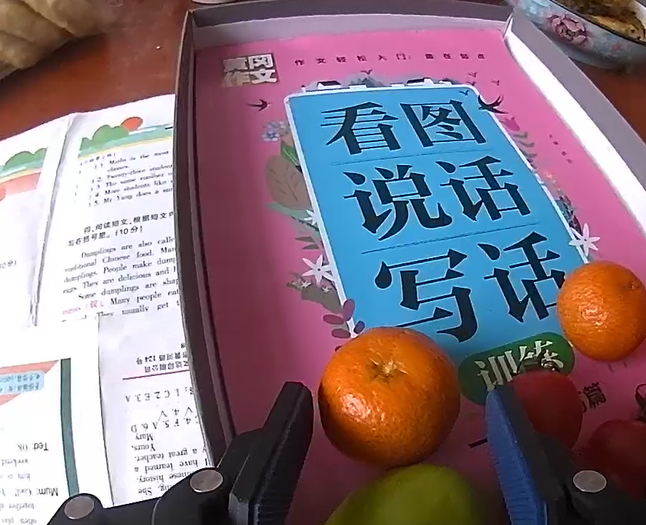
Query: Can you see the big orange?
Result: yes
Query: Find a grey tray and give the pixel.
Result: (183,189)
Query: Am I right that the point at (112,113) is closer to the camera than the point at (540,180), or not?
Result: no
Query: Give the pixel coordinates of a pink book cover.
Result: (238,218)
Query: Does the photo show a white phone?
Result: no
